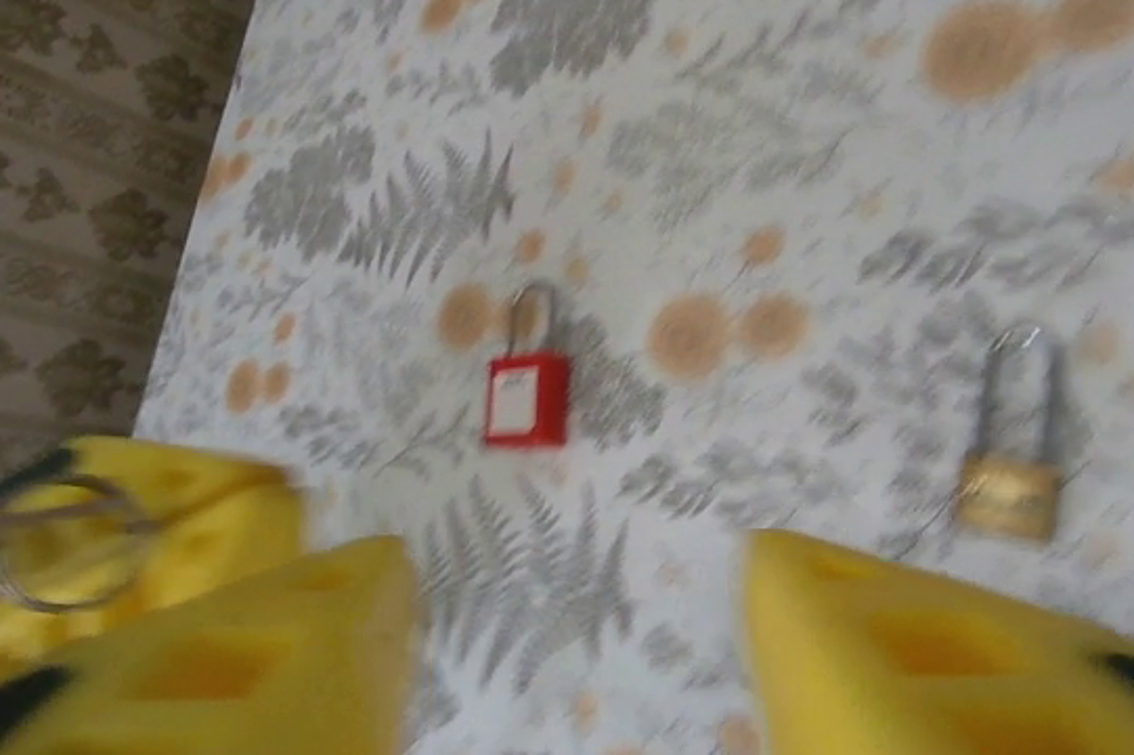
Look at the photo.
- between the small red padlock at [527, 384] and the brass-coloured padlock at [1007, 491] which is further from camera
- the small red padlock
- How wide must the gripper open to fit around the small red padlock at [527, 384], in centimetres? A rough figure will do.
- 4 centimetres
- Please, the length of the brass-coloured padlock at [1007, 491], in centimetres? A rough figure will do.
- 7 centimetres
